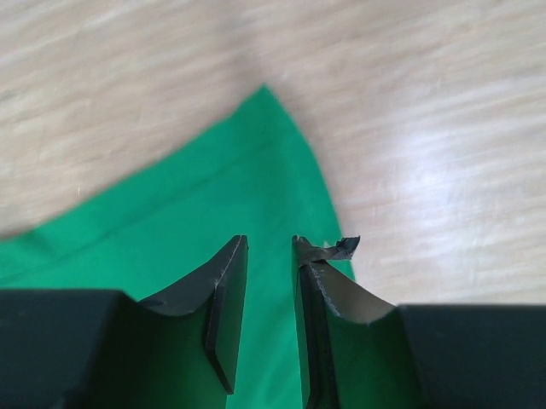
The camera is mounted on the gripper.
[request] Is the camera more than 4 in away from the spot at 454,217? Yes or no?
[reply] yes
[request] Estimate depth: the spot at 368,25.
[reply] roughly 7.4 in
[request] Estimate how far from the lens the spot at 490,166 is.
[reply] roughly 7.7 in
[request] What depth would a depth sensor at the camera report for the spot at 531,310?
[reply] roughly 1.3 in
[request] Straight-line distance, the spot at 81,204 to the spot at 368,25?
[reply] roughly 8.9 in
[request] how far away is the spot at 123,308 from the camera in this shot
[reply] roughly 1.5 in
